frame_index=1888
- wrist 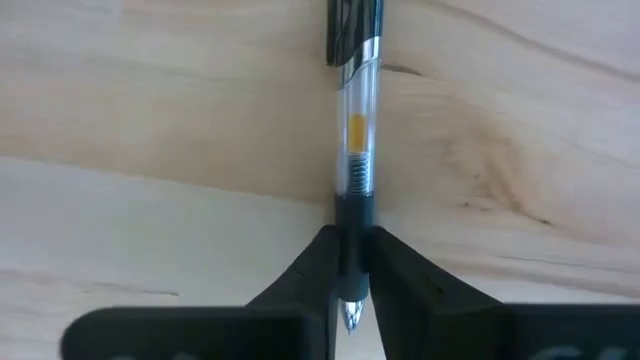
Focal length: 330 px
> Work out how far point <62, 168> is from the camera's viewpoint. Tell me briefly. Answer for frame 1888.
The distance from the camera to point <62, 168> is 90 mm.
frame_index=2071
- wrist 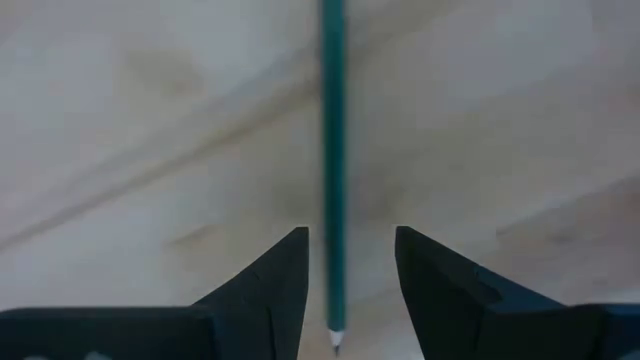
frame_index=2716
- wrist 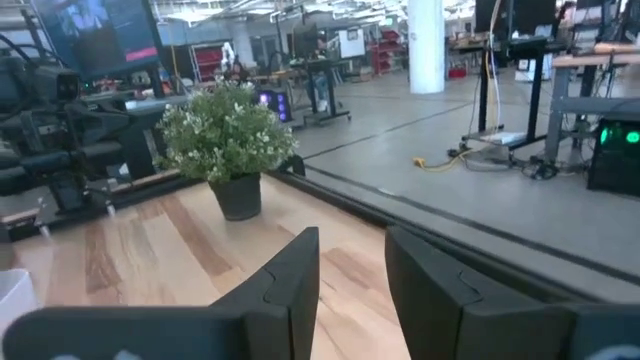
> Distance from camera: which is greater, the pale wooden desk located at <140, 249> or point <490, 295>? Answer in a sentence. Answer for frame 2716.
Comparing point <490, 295> and the pale wooden desk located at <140, 249>, the more distant object is the pale wooden desk located at <140, 249>.
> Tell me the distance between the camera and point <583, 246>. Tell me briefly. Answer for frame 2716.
Point <583, 246> appears at a camera distance of 1674 mm.
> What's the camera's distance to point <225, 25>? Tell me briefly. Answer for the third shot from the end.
Point <225, 25> is at a depth of 77 mm.
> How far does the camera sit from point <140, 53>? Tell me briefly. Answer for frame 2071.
Point <140, 53> appears at a camera distance of 107 mm.
